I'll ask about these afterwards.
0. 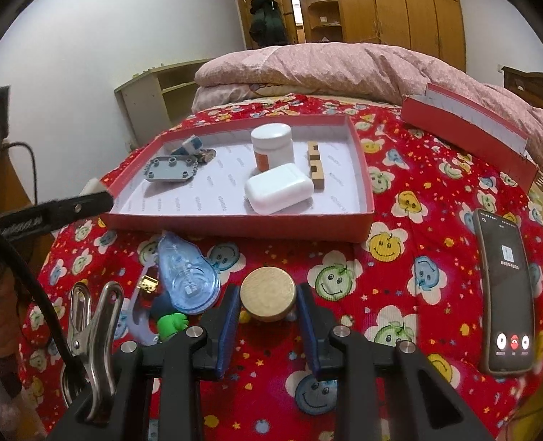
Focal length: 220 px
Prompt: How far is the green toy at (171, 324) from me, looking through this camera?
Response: approximately 4.6 inches

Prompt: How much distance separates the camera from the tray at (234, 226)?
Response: approximately 6.3 inches

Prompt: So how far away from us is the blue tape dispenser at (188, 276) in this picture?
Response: approximately 5.6 inches

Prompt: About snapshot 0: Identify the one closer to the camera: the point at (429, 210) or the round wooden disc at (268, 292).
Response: the round wooden disc at (268, 292)

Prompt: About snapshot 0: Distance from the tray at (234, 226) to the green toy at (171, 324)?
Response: approximately 3.2 inches

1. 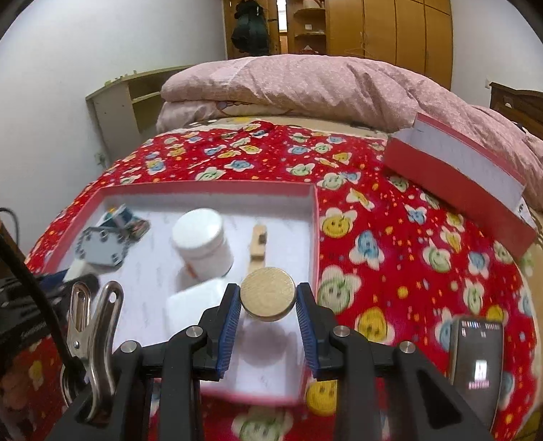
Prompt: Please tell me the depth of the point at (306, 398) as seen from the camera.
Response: approximately 4.2 inches

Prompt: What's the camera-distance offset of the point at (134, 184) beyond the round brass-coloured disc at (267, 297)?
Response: approximately 4.5 inches

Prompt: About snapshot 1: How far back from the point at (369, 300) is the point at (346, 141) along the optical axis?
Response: approximately 9.8 inches

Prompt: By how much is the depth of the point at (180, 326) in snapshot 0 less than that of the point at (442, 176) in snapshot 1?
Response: 4.4 inches

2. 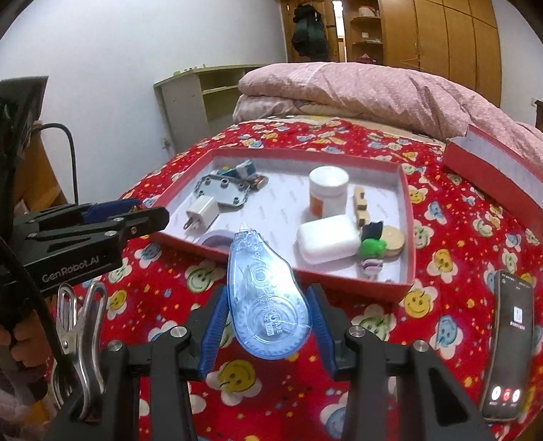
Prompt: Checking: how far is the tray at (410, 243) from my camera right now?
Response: approximately 6.5 inches

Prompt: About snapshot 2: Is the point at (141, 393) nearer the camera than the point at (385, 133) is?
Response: yes

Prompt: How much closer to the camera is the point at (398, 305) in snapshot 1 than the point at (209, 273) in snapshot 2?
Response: 2.3 inches

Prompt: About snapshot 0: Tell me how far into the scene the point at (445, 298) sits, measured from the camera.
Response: approximately 4.3 inches

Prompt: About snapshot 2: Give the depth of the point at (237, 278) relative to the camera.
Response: approximately 4.5 inches

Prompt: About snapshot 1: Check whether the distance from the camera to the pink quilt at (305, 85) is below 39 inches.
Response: yes

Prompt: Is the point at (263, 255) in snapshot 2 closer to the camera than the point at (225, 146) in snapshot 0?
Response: yes

